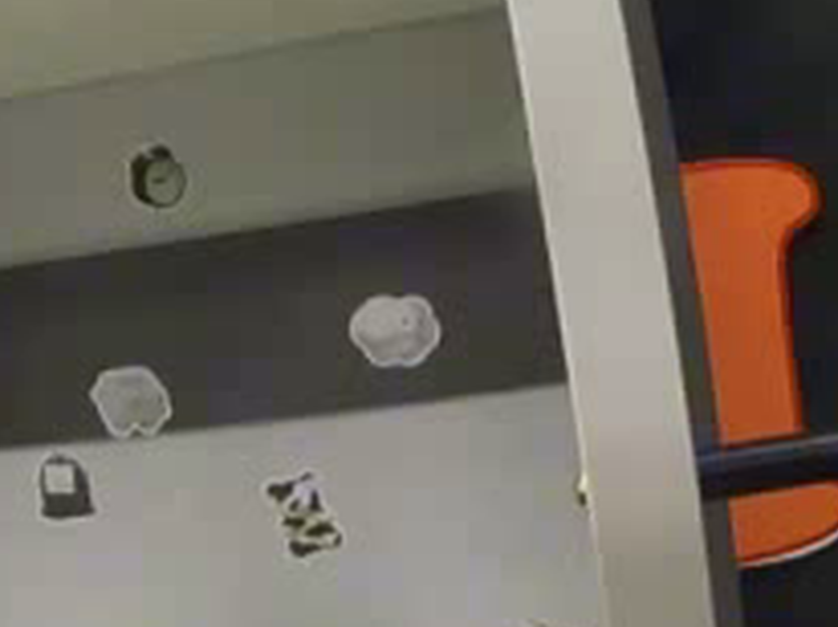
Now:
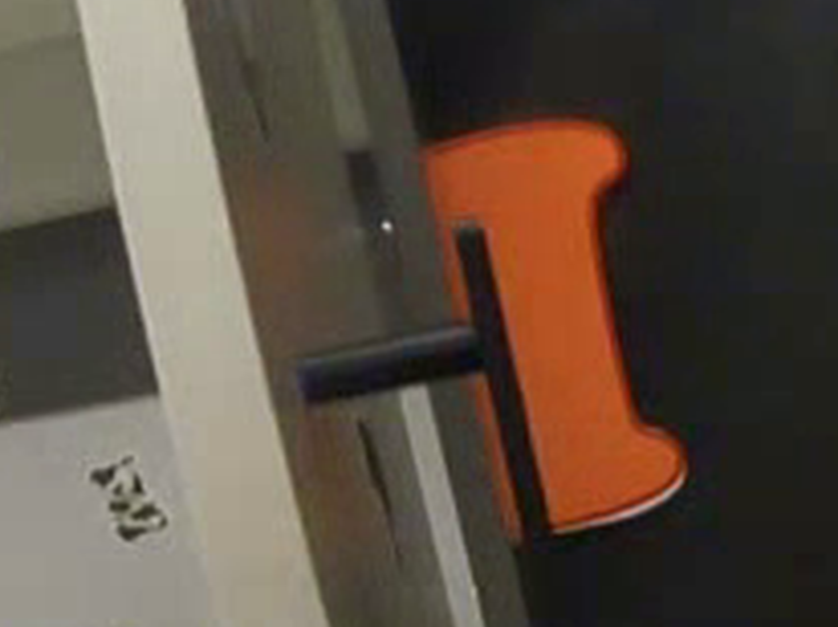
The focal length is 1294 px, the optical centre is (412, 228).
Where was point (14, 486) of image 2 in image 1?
[187, 496]
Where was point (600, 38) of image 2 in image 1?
[797, 77]
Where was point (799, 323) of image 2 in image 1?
out of view
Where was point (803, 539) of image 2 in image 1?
out of view
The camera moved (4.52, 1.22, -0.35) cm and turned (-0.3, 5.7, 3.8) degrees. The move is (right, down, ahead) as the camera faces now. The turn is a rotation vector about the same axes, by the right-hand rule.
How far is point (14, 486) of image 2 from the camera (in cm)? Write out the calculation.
In image 1: (187, 496)
Lens distortion: too large to triangulate
Depth ≈ 73.1 cm
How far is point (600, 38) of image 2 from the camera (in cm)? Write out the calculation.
In image 1: (797, 77)
Lens distortion: too large to triangulate
Depth ≈ 89.9 cm
